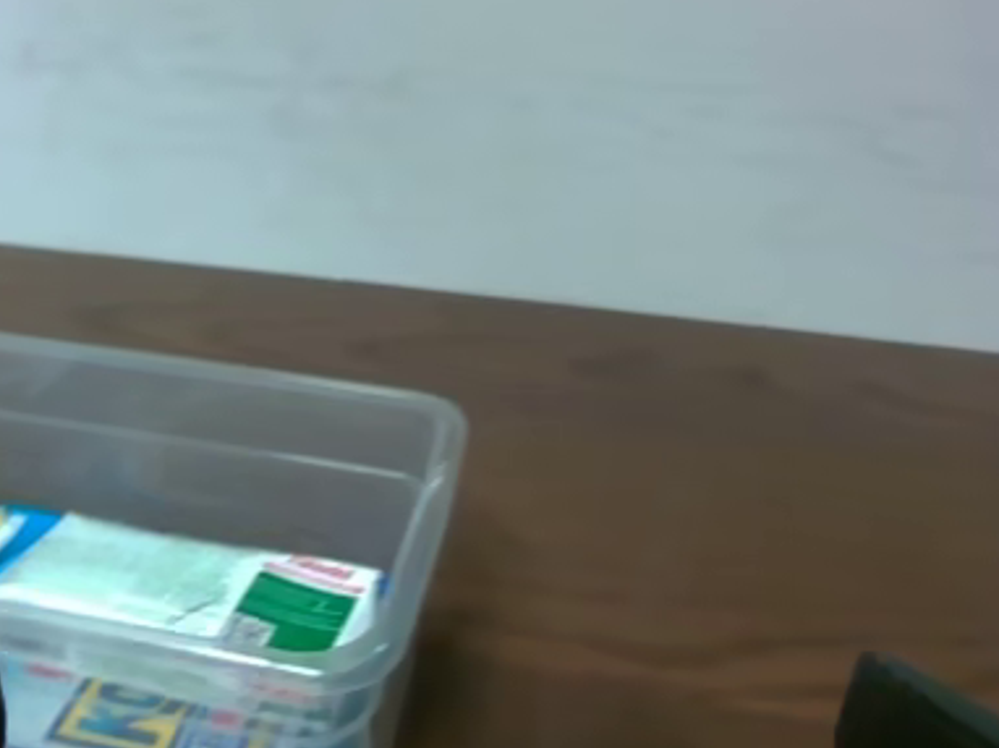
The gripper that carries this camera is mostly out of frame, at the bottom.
Input: With a tolerance of 5 cm, is the gripper pointed at the container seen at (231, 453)? (yes/no)
Output: No.
Input: Determine the axial distance between the fingertips and the container. A rough figure will do.
Output: That'd be 21 cm.
